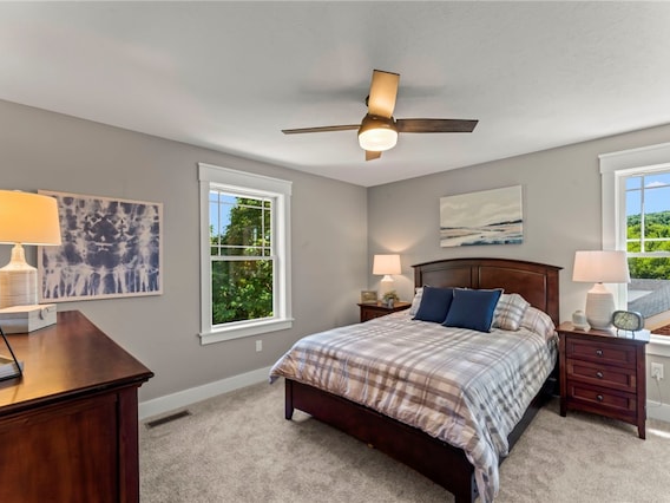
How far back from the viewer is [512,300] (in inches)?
128

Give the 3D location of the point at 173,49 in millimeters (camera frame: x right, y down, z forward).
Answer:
(-847, -1066, 1796)

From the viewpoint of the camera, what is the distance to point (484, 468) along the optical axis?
5.41 feet

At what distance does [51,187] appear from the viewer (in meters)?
2.55

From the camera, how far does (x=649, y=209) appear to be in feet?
9.77

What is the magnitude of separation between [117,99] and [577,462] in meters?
3.95

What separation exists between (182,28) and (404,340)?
245cm

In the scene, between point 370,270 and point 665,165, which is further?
point 370,270

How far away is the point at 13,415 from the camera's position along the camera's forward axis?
824mm

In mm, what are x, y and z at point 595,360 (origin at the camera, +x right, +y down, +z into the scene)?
(2100, 881, 2700)

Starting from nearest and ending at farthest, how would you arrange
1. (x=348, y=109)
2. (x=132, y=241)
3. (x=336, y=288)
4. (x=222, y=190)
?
1. (x=348, y=109)
2. (x=132, y=241)
3. (x=222, y=190)
4. (x=336, y=288)

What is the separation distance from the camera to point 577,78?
2.08m

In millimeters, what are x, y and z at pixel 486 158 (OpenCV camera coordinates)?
(1694, -1033, 3753)

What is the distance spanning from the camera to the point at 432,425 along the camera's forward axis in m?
1.86

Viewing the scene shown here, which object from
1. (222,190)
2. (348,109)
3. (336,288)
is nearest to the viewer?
(348,109)

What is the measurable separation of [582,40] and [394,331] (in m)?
2.36

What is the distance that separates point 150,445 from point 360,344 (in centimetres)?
170

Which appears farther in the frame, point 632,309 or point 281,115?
point 632,309

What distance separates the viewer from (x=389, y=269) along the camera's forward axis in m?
4.40

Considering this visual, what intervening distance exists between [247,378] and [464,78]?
11.1 ft

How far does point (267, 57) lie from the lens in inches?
73.5

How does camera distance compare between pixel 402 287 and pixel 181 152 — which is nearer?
pixel 181 152

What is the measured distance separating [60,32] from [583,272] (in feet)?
12.6
